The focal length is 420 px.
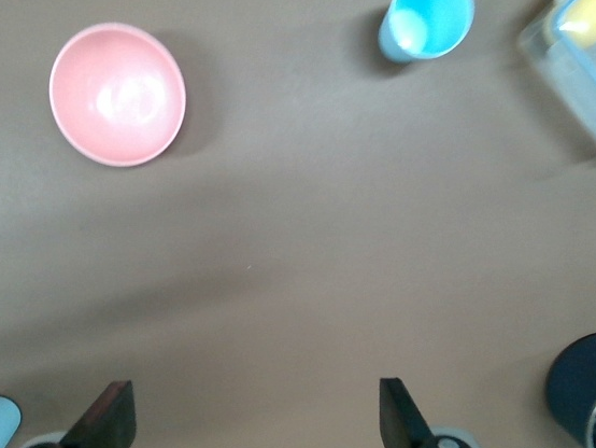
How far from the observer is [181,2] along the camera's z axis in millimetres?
447

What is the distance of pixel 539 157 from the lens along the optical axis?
0.503 m

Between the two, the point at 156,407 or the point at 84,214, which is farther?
the point at 156,407

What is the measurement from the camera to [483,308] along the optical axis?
21.16 inches

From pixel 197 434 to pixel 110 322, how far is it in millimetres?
193

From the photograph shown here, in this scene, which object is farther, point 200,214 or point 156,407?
point 156,407

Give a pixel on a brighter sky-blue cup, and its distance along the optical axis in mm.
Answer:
(426, 14), 453 mm

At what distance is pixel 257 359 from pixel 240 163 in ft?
0.821

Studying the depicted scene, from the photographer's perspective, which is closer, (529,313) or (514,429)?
(529,313)

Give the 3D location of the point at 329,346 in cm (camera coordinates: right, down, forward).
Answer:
(4.1, 15.8, 53.5)

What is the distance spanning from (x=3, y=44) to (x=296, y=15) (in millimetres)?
320

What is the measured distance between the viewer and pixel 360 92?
18.77 inches

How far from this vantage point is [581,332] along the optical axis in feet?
1.816

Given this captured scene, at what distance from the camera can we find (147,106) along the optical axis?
1.491ft

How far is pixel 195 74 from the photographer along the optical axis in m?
0.462

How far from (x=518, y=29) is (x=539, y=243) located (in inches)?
10.01

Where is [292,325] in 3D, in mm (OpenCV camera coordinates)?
(-8, 129, 526)

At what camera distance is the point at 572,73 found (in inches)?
16.76
